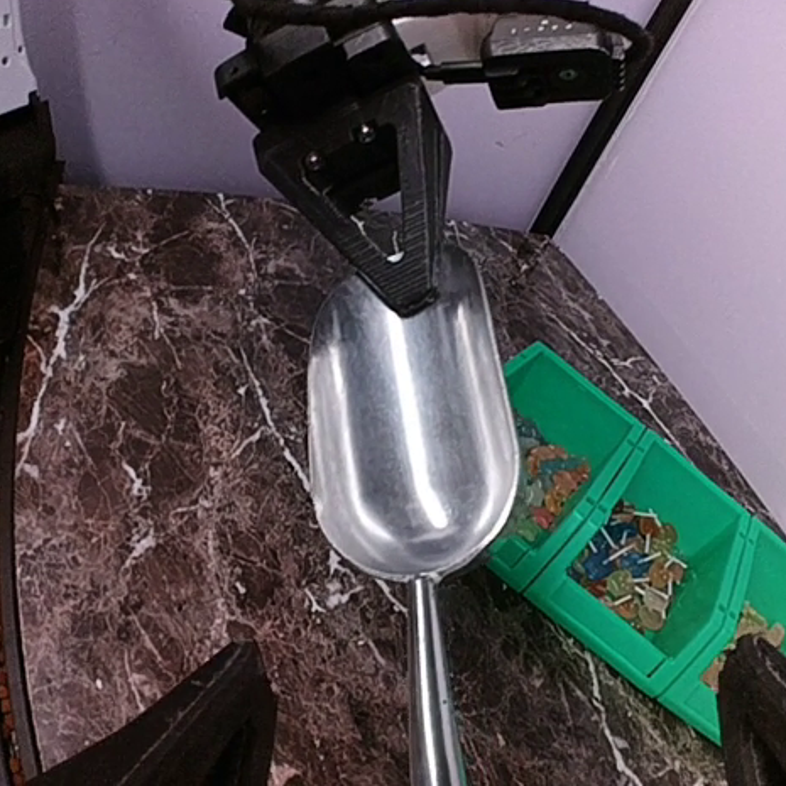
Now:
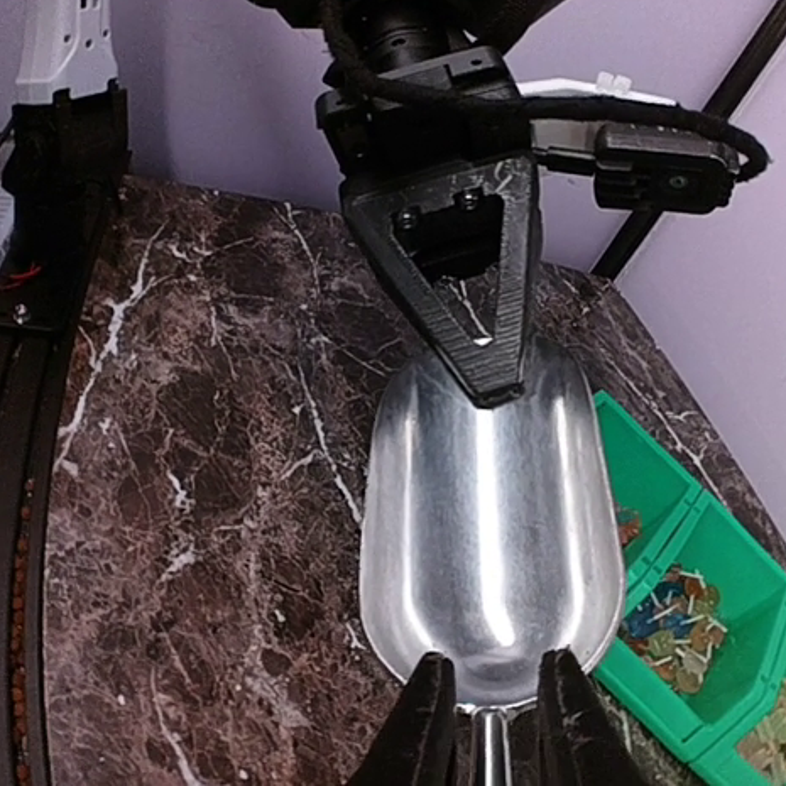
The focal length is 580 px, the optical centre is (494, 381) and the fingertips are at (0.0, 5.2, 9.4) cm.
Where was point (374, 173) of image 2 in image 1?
[279, 125]
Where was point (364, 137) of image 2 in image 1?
[264, 97]
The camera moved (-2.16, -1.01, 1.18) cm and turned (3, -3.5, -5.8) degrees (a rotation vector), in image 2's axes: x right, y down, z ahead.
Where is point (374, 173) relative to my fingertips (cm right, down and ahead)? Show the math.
Same point in image 1: (279, 125)
Lens distortion: too large to triangulate
Depth ≈ 18.2 cm
Right of the camera ≈ -4.0 cm
Down from the camera ≈ -6.9 cm
Offset = (right, down, depth) − fingertips = (-4.0, -6.9, 18.2) − (0.0, 5.2, 9.4) = (-4.0, -12.1, 8.8) cm
Between the fingers? no
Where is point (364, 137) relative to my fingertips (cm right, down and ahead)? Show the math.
Same point in image 1: (264, 97)
Lens distortion: too large to triangulate
Depth ≈ 17.4 cm
Right of the camera ≈ -4.2 cm
Down from the camera ≈ -7.9 cm
Offset = (right, down, depth) − fingertips = (-4.2, -7.9, 17.4) − (0.0, 5.2, 9.4) = (-4.2, -13.1, 8.0) cm
Between the fingers? no
